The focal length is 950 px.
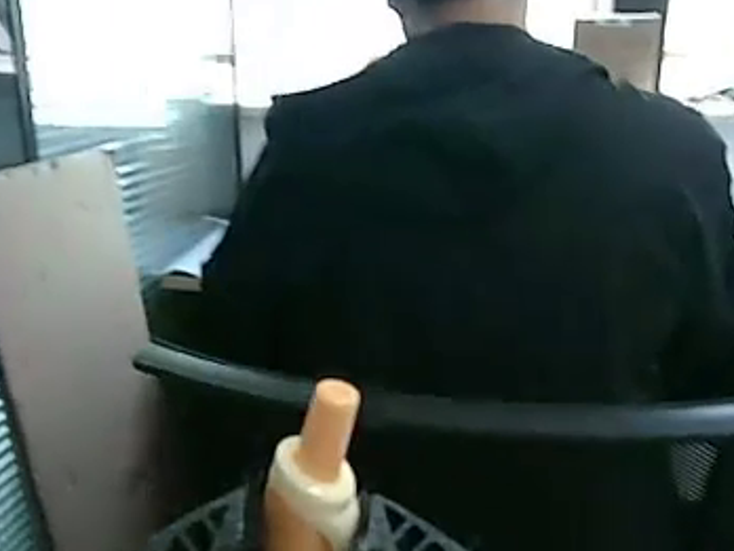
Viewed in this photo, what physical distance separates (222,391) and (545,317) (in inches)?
13.53

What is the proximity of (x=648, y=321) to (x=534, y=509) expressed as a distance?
312 mm

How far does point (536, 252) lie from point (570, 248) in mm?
32

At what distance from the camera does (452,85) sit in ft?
3.02

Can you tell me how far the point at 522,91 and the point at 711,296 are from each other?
28.2cm

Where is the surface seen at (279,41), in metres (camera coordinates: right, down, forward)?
(-0.229, -0.607, 2.548)

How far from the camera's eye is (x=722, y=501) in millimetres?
710

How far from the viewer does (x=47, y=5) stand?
60.92 inches

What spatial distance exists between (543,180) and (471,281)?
0.11m

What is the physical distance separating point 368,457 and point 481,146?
35.1 cm

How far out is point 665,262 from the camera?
36.46 inches

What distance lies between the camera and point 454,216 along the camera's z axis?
0.90 meters

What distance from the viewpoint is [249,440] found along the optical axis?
2.230ft

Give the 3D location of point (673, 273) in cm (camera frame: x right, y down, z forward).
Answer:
(29.6, -0.1, 93.3)

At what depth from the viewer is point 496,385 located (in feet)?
2.94

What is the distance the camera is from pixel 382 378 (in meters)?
0.90

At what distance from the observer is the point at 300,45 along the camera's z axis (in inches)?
100.07

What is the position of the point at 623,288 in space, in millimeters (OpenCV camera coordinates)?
(241, 13, 908)
